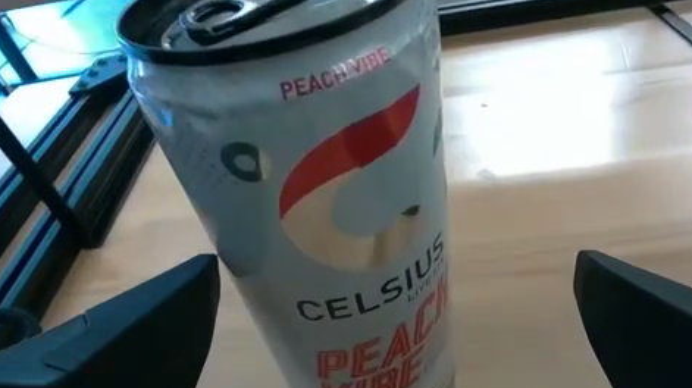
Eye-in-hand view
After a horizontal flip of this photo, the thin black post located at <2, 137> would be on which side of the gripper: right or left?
right
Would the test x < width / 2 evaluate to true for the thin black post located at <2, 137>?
yes
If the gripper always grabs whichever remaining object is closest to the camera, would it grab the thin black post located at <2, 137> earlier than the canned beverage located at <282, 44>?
no
